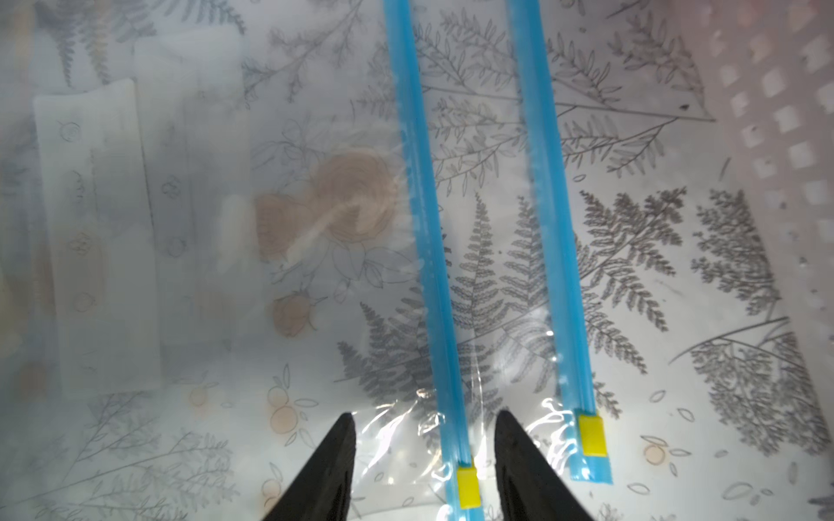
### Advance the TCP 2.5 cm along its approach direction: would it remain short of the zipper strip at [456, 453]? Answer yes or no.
No.

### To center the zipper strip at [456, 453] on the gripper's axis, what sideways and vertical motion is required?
Slide 1.5 cm right and 3.6 cm down.

